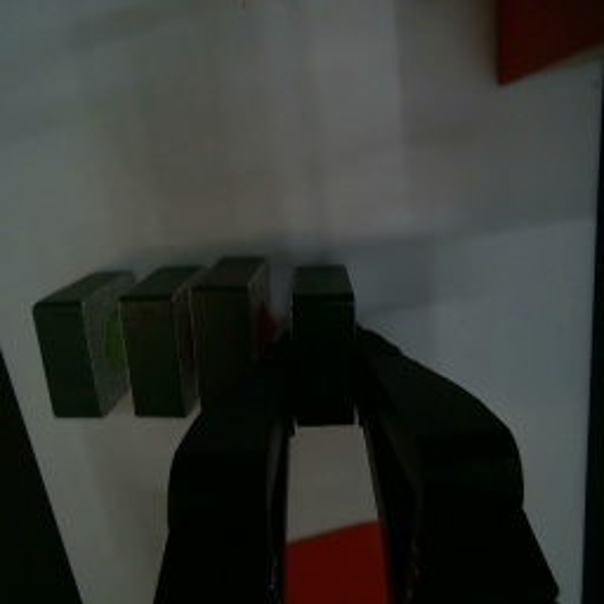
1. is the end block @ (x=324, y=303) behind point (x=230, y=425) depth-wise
yes
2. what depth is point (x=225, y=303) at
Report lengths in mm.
122mm
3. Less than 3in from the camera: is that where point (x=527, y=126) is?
no
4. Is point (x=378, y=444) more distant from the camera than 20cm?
no
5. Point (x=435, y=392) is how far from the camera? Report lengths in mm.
90mm
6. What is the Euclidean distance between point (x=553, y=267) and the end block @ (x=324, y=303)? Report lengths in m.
0.107m
